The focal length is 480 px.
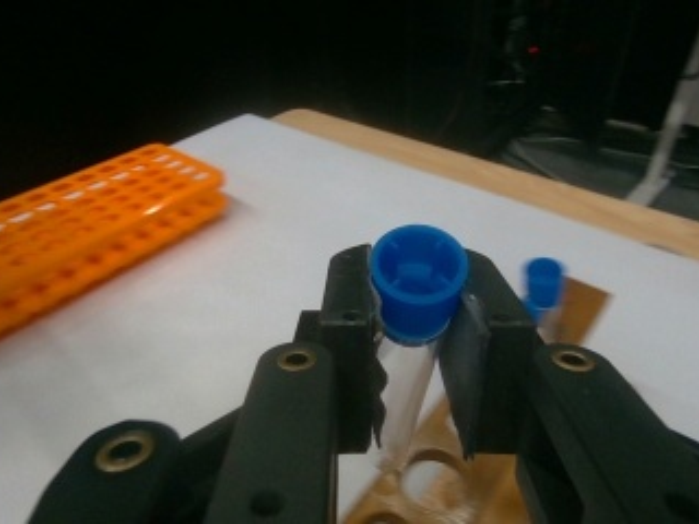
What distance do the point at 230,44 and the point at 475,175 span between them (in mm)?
1015

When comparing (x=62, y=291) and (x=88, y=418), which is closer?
(x=88, y=418)

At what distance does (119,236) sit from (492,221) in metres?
0.324

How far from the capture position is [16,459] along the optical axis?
279 millimetres

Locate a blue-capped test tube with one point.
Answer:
[418, 328]

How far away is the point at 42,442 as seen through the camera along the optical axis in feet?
0.944

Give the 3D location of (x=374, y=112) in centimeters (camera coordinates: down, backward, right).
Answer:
(-54.6, -172.9, 9.3)

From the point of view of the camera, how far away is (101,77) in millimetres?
1036

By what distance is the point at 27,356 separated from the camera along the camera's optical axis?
342 millimetres

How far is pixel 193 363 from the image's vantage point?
0.329m

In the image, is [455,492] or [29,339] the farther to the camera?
[29,339]

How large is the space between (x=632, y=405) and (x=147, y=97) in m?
1.267

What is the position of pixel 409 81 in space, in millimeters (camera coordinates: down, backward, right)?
(-612, -1604, 205)

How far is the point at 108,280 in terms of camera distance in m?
0.406

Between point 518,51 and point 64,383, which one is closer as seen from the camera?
point 64,383

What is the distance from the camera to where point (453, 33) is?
145.9 cm

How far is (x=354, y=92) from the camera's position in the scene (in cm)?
172.1

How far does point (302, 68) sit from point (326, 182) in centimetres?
122.7
